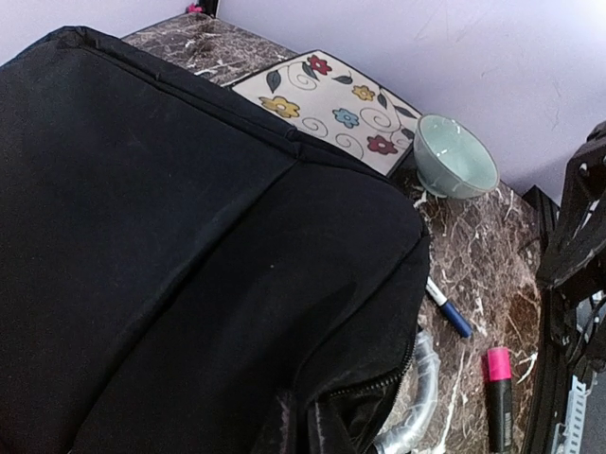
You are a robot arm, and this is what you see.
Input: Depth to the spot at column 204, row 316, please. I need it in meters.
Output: 0.153 m
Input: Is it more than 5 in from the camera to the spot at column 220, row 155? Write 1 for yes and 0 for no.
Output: 1
